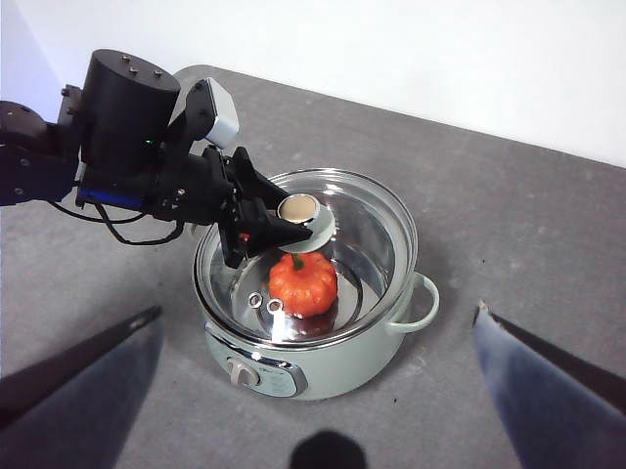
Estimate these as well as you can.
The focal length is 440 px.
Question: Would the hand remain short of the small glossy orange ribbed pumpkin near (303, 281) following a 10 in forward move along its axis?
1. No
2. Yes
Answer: 2.

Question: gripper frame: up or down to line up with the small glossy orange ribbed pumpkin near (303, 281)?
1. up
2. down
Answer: 2.

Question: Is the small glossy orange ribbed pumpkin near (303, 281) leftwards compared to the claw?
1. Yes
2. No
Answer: 1.

